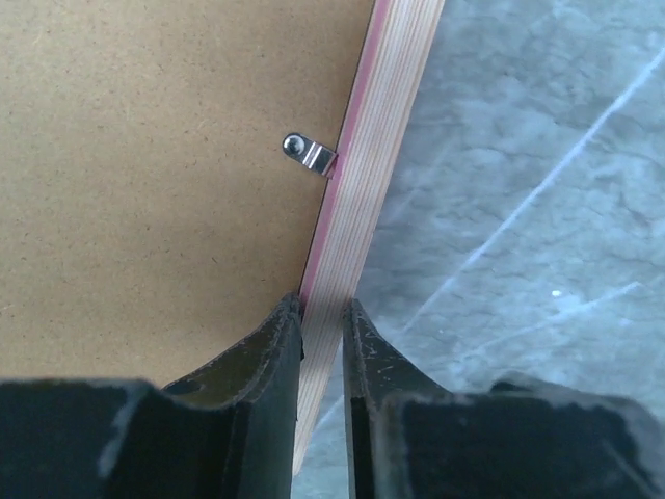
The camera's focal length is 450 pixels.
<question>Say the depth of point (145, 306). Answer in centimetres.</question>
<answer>14 centimetres</answer>
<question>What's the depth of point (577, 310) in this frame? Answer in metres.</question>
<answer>0.21 metres</answer>
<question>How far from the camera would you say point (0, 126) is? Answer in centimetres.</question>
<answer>11 centimetres</answer>
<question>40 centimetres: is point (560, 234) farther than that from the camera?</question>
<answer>no</answer>
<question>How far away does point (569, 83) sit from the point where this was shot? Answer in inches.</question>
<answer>6 inches</answer>
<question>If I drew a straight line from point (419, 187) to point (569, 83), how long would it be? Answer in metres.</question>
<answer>0.07 metres</answer>
